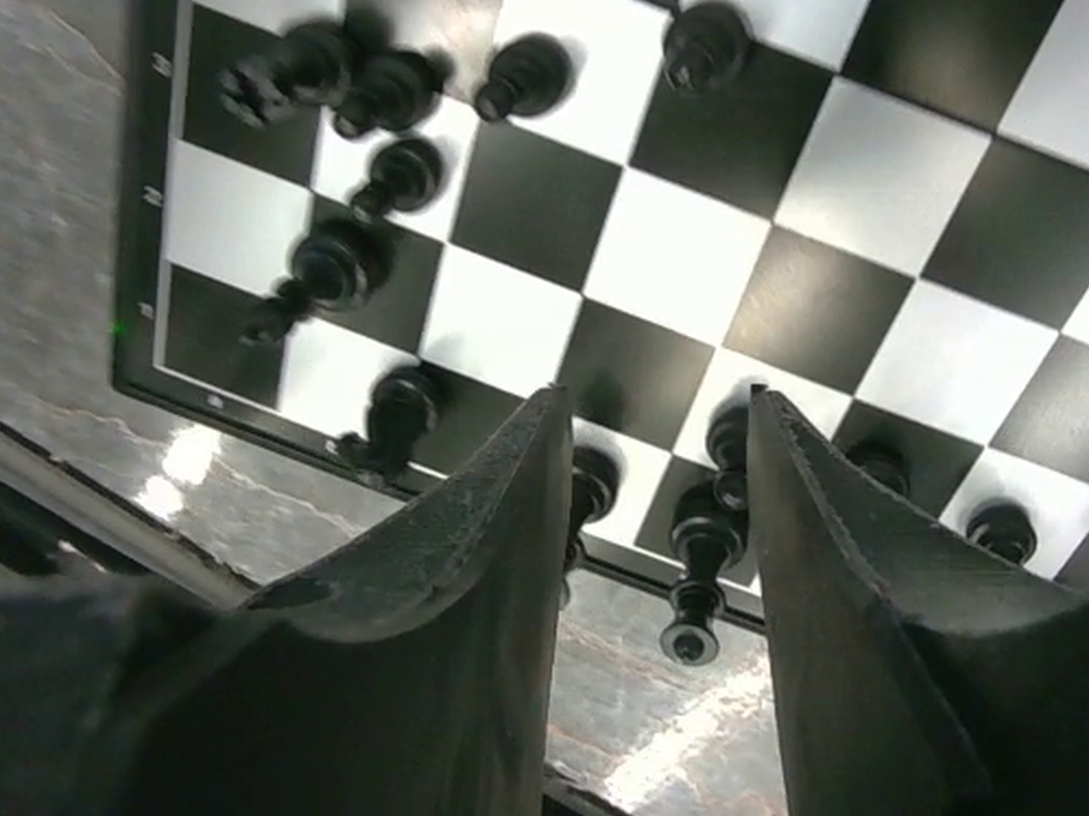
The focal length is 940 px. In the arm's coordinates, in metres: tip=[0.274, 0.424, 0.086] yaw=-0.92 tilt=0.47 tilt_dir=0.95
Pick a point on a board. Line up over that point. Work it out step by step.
Board: pixel (149, 101)
Where the gripper would land: (698, 272)
Offset right in the picture ≈ -0.119 m
Offset up in the picture ≈ 0.034 m
Picture right, in the arm's axes = (cos(yaw), sin(yaw)) = (cos(-0.92), sin(-0.92)) = (0.606, -0.796)
Picture up, in the arm's axes = (-sin(yaw), cos(yaw)) = (0.796, 0.606)
Move = offset right × picture right + offset up × picture up = -0.119 × (0.606, -0.796) + 0.034 × (0.796, 0.606) = (-0.045, 0.115) m
New position = tip + move = (0.274, 0.424) + (-0.045, 0.115) = (0.229, 0.539) m
Length of the move = √((-0.045)² + 0.115²) = 0.123 m
Already lined up (within 0.02 m)? 0.123 ≥ 0.02, so no
